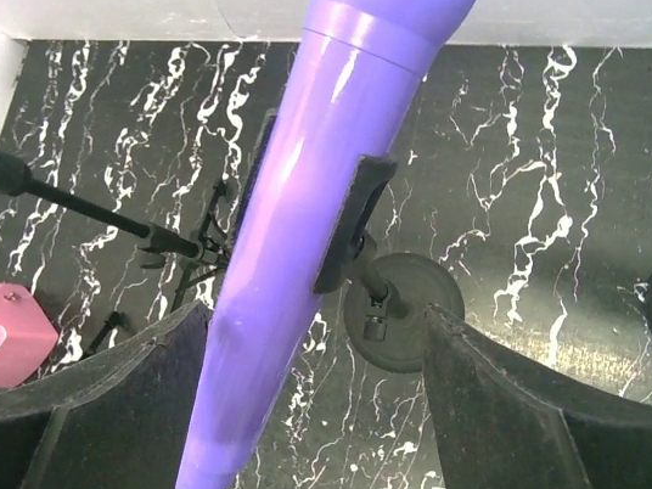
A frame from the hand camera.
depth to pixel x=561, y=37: 0.475 m
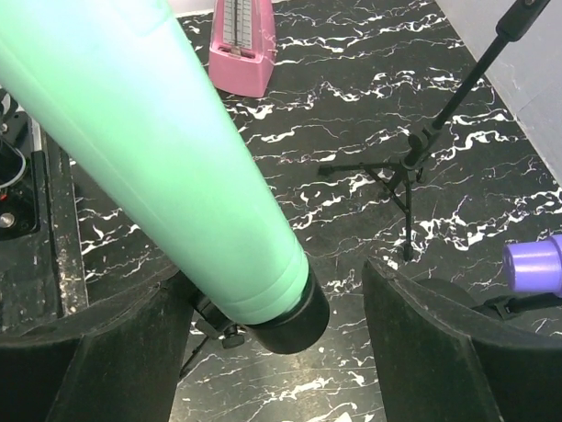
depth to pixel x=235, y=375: 0.417 m
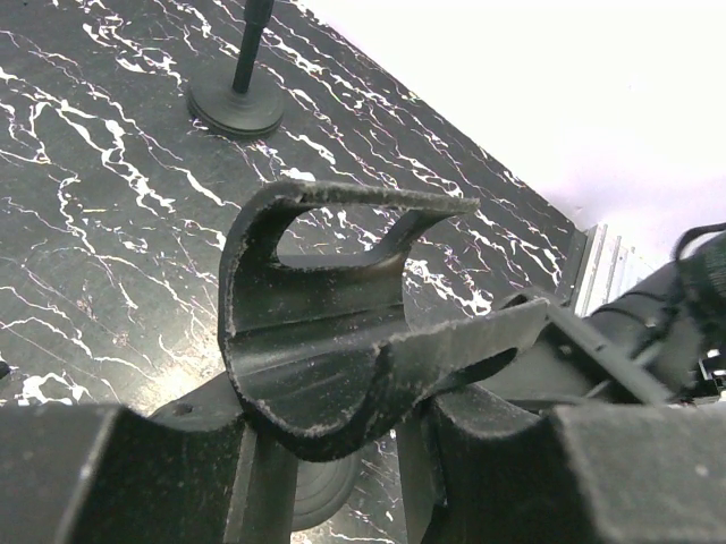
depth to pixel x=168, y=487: 0.030 m
